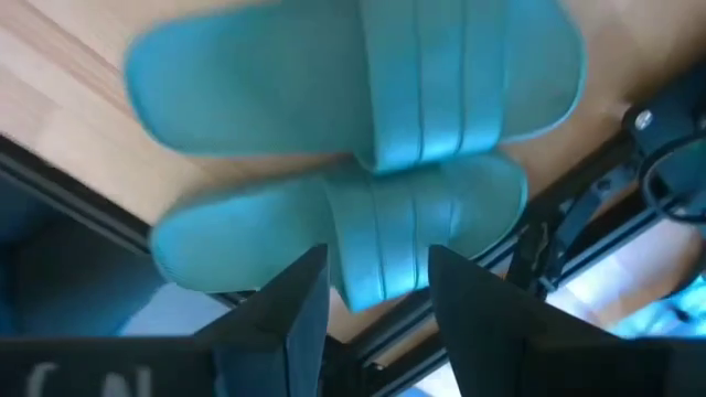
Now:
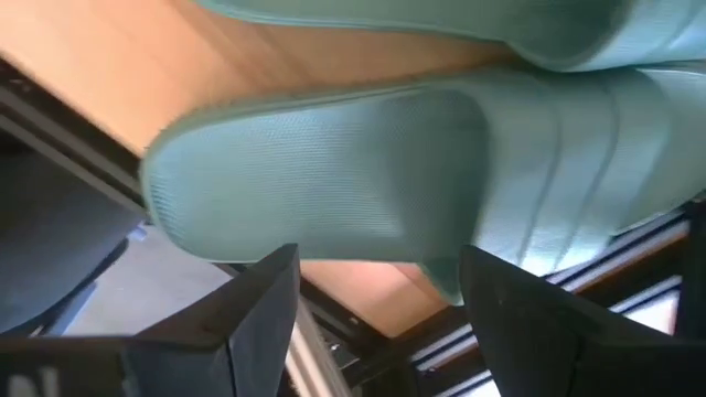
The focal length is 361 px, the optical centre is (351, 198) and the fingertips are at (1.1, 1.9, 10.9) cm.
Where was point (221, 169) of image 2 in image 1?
[199, 233]
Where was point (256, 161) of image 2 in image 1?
[220, 227]
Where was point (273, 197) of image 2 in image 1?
[233, 249]
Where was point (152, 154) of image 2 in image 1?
[156, 227]
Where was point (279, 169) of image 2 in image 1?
[232, 232]
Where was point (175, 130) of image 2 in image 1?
[174, 211]
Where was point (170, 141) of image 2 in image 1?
[167, 219]
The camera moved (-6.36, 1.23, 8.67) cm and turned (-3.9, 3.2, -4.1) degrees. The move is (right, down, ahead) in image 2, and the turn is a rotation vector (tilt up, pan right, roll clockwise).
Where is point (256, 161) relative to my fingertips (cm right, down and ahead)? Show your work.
Same point in image 1: (220, 227)
Lens distortion: small
Without the rotation = (220, 227) rotated by (3.9, -3.2, 4.1) degrees = (196, 192)
Disparity in x = 196 - 256 = -60 px
Pixels from centre = 196 - 351 = -155 px
Depth = (focal length × move right - pixels from centre × move ahead) / disparity = (361 × (-6.36) - (-155) × 8.67) / (-60) = (-2295.96 - (-1343.85)) / (-60) = -952.11 / (-60) = 15.9 cm
Right of the camera = (x - centre x) × depth / focal length = (256 - 351) × 15.9 / 361 = -4.2 cm
Down from the camera = (y - centre y) × depth / focal length = (161 - 198) × 15.9 / 361 = -1.6 cm
From the fingertips = (right, down, depth) - fingertips = (-4.2, -1.6, 15.9) - (1.1, 1.9, 10.9) = (-5.3, -3.5, 5.0) cm
Is that point where the fingertips would close? no
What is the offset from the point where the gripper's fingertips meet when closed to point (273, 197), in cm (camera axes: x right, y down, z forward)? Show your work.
Same point in image 1: (233, 249)
Lens distortion: small
Without the rotation = (233, 249) rotated by (3.9, -3.2, 4.1) degrees = (209, 216)
Disparity in x = 209 - 273 = -64 px
Pixels from centre = 209 - 351 = -142 px
Depth = (focal length × move right - pixels from centre × move ahead) / disparity = (361 × (-6.36) - (-142) × 8.67) / (-64) = (-2295.96 - (-1231.14)) / (-64) = -1064.82 / (-64) = 16.6 cm
Right of the camera = (x - centre x) × depth / focal length = (273 - 351) × 16.6 / 361 = -3.6 cm
Down from the camera = (y - centre y) × depth / focal length = (197 - 198) × 16.6 / 361 = 0.0 cm
From the fingertips = (right, down, depth) - fingertips = (-3.6, 0.0, 16.6) - (1.1, 1.9, 10.9) = (-4.7, -1.9, 5.7) cm
Is that point where the fingertips would close? no
